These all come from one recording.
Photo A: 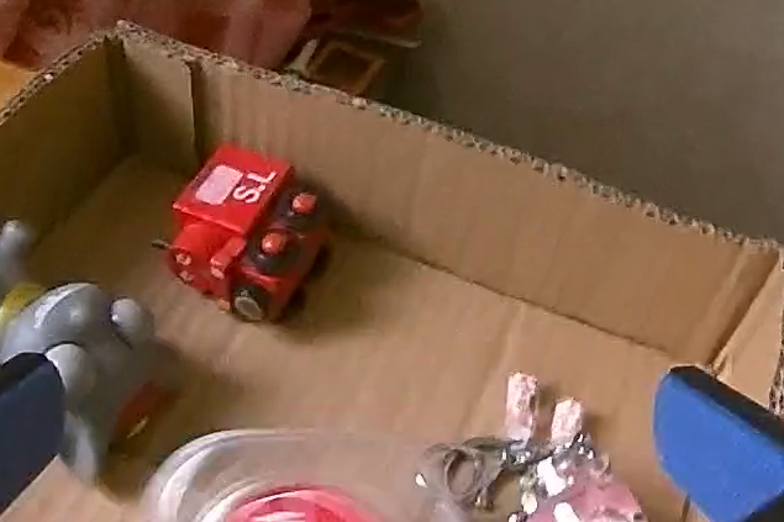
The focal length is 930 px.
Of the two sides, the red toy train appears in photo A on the left.
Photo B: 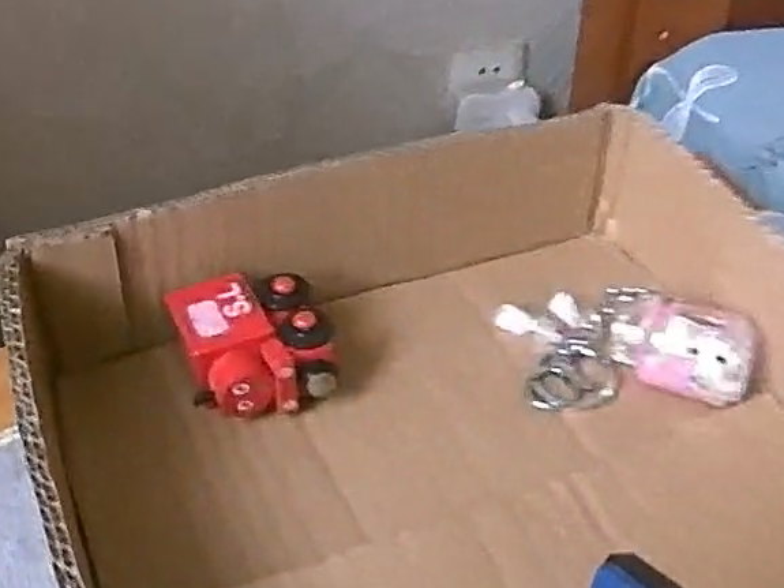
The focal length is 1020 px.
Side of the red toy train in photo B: left.
